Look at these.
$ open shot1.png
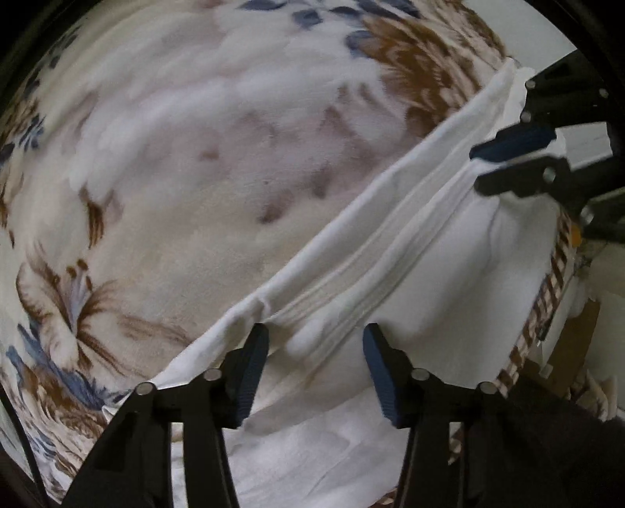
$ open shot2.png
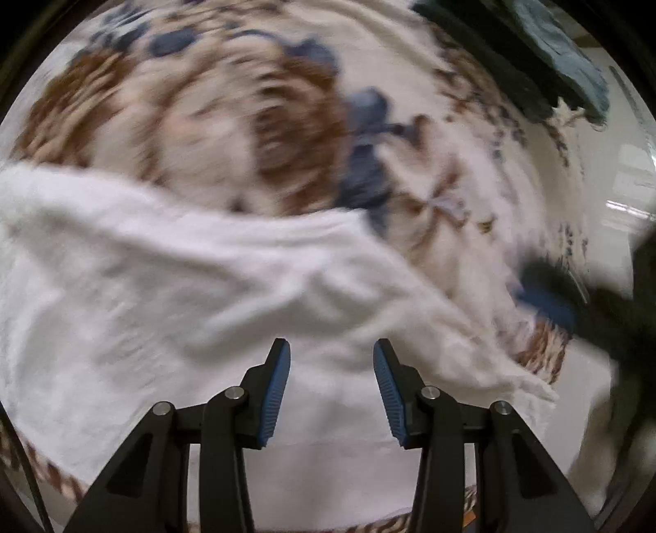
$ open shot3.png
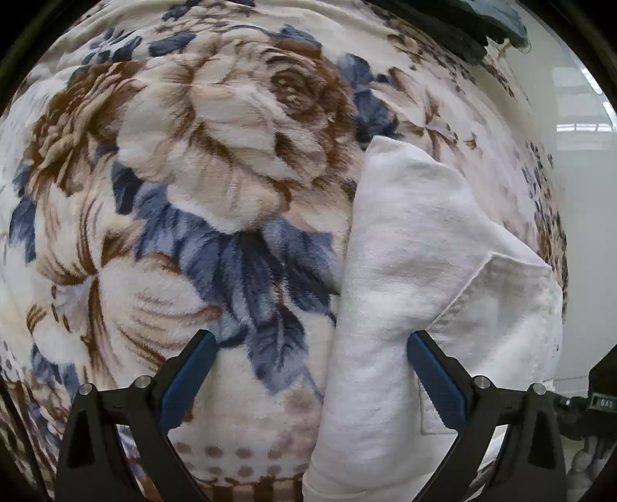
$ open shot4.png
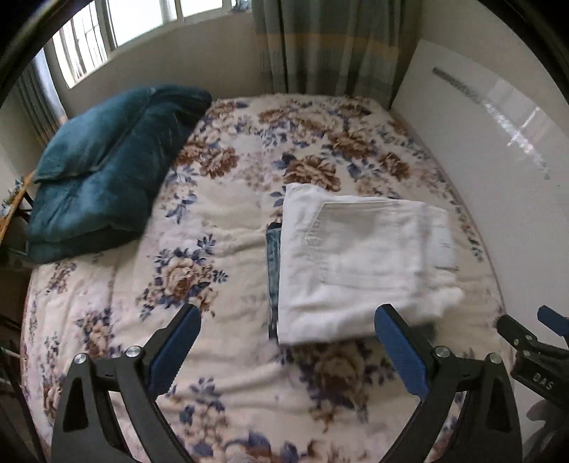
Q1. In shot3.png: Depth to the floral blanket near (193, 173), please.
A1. 116 millimetres

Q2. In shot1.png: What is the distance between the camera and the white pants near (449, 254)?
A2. 98 millimetres

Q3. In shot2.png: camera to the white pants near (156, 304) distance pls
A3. 111 millimetres

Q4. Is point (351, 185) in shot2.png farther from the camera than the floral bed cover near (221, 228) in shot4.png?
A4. No

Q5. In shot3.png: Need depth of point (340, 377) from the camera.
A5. 118 millimetres

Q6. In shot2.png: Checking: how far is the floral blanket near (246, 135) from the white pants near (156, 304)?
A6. 110 millimetres

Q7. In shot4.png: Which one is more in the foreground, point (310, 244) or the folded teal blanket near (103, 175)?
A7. Point (310, 244)

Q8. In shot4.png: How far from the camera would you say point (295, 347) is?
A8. 347 millimetres

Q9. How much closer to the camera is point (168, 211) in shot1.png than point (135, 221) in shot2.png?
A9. 23 millimetres

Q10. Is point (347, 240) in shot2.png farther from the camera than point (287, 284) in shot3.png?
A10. Yes

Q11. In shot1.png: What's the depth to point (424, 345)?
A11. 100 millimetres

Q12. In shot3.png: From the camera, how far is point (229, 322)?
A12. 116 millimetres

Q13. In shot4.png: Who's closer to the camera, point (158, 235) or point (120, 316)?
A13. Point (120, 316)

